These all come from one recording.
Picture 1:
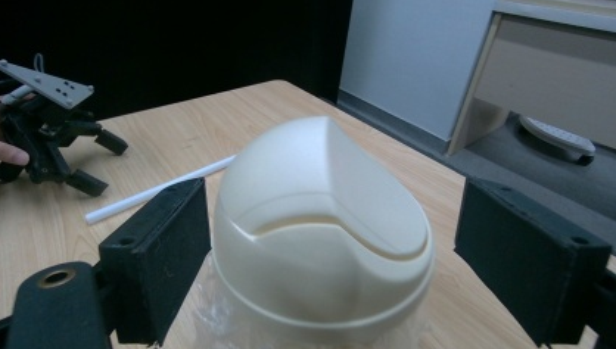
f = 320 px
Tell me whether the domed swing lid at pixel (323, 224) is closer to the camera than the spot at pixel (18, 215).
yes

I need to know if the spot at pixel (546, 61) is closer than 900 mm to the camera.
no

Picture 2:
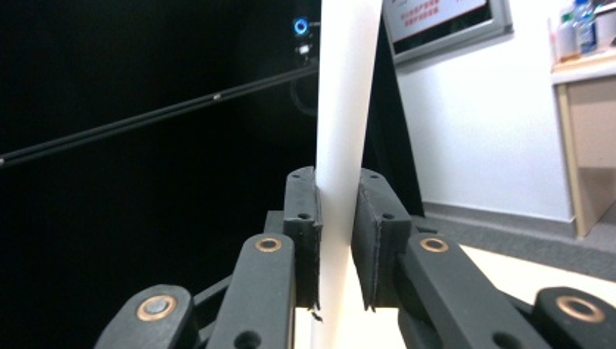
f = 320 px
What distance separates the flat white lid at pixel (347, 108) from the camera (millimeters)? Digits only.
85

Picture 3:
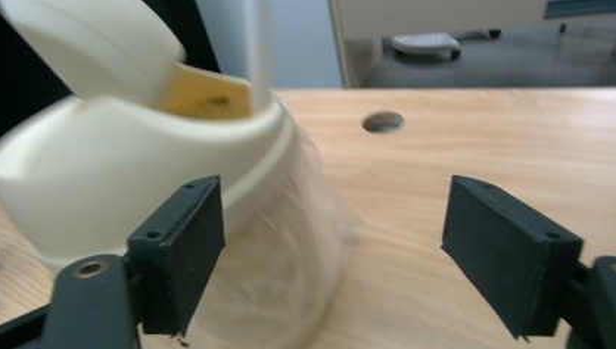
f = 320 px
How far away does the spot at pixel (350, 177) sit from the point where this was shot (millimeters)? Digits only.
321

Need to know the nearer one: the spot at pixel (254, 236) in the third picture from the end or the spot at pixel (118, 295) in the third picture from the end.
spot at pixel (118, 295) in the third picture from the end

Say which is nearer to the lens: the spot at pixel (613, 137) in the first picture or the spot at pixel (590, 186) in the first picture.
spot at pixel (613, 137) in the first picture

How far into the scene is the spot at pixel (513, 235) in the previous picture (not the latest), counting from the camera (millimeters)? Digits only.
1503

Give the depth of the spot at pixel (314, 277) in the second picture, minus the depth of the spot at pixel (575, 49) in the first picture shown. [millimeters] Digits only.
-1003

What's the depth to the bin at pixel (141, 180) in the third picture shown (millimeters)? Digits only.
103

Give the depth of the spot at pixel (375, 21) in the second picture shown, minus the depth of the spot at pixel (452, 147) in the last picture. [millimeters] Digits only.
-243

